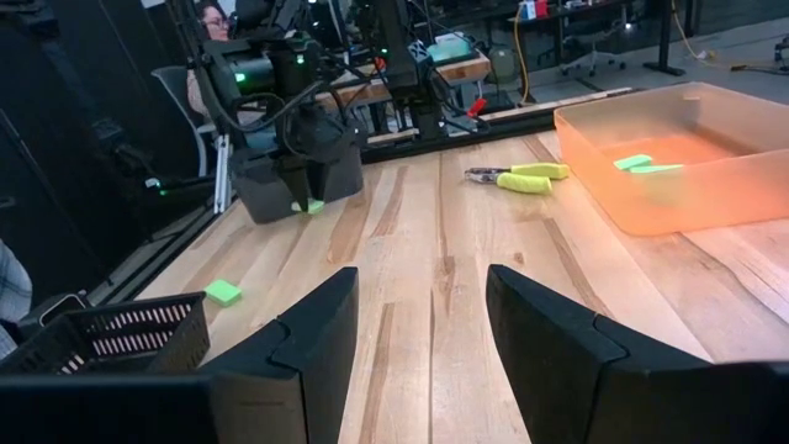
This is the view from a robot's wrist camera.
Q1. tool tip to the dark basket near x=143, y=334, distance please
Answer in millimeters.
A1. ~363 millimeters

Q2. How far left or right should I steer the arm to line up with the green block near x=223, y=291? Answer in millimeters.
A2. left by 194 millimeters

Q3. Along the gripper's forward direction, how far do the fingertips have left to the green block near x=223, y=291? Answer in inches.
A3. ~11.1 inches

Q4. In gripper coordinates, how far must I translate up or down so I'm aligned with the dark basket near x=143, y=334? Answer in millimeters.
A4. down by 170 millimeters

